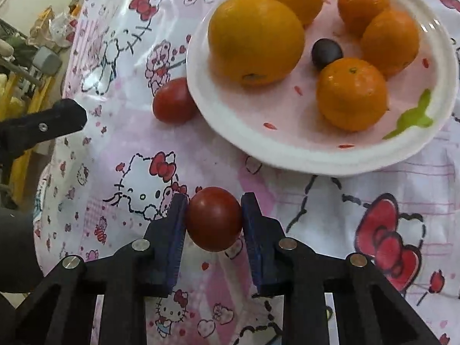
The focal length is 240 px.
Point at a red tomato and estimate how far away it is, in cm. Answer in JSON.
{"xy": [214, 217], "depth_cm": 10.5}
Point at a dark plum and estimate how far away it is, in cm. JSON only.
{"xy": [326, 52], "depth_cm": 13.5}
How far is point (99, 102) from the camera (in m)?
0.21
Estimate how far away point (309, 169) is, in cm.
10.3
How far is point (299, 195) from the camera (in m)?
0.13
